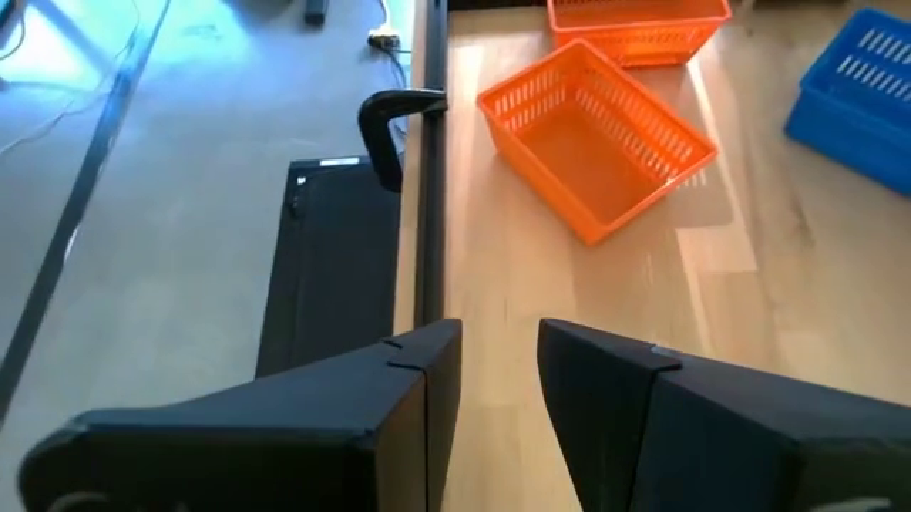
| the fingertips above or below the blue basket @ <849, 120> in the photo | below |
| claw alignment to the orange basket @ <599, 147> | 12 centimetres right and 1 centimetre up |
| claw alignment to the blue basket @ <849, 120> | 29 centimetres right and 4 centimetres up |
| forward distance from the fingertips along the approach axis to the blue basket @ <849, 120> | 28 centimetres |
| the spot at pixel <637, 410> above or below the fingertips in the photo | below |
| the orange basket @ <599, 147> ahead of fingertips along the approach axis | 33 centimetres |
